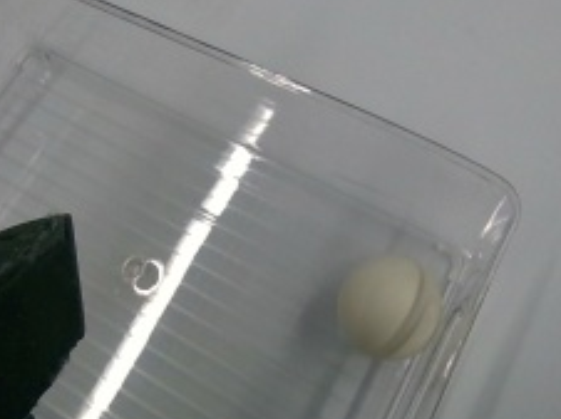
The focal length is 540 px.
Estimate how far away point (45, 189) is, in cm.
26.9
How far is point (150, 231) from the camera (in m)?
0.258
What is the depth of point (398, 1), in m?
0.290
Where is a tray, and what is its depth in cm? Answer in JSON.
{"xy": [3, 105], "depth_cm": 28.8}
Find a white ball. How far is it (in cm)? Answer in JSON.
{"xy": [388, 293], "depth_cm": 19.6}
